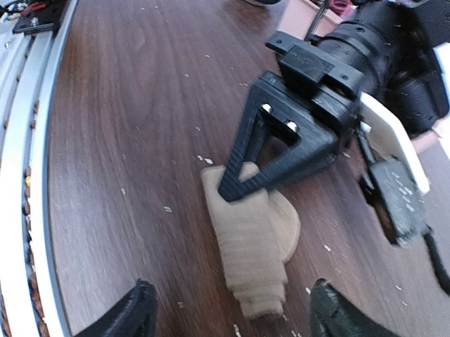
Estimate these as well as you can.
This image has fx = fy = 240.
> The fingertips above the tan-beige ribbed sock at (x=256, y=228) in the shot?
no
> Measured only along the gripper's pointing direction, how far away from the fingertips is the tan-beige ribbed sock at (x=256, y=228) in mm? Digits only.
50
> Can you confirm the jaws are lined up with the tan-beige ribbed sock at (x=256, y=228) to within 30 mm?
yes
